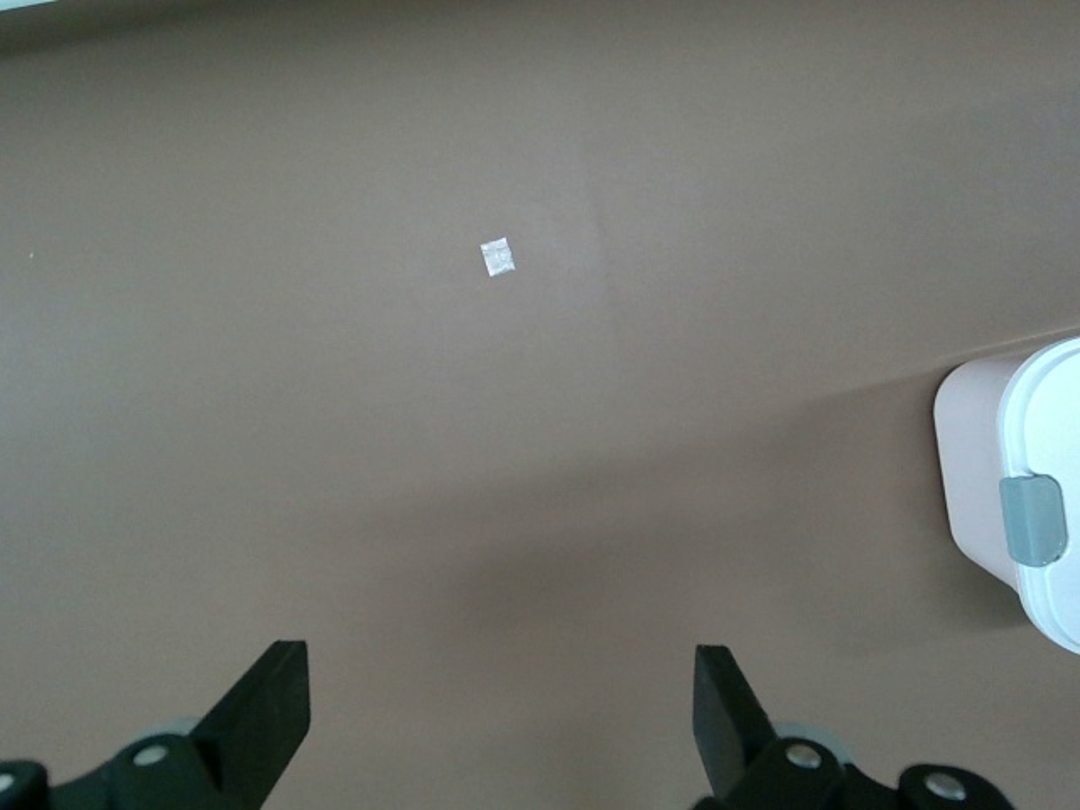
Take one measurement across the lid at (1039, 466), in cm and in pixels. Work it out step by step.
Physical size ≈ 20.6 cm
Opposite edges: (1039, 351), (1039, 628)
Size in pixels = 628 − 351 = 277 px
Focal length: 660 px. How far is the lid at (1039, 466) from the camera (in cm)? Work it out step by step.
Depth = focal length × physical size ÷ size in pixels = 660 × 20.6 ÷ 277 = 49.1 cm
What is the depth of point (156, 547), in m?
0.619
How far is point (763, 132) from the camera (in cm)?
56.9
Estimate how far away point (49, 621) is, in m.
0.628
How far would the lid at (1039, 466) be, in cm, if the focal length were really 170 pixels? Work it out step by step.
Depth = focal length × physical size ÷ size in pixels = 170 × 20.6 ÷ 277 = 12.6 cm
